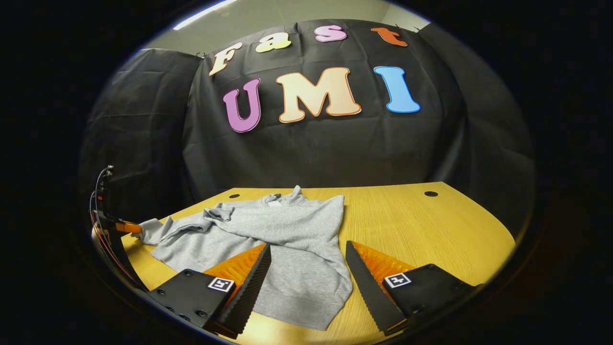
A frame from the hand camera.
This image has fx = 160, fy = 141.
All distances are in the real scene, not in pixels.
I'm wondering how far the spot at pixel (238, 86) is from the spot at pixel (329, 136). Around 0.616 m, point to point.
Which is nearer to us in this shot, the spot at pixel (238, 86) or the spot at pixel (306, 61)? The spot at pixel (306, 61) is the nearer one.
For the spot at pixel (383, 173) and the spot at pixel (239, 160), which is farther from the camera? Farther: the spot at pixel (239, 160)
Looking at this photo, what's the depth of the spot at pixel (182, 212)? The spot at pixel (182, 212) sits about 0.490 m away.
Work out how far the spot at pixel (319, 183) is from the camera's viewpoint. Estimated at 0.710 m.
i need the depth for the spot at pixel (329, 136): About 0.640 m.
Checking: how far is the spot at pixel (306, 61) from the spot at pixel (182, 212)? 1.012 m
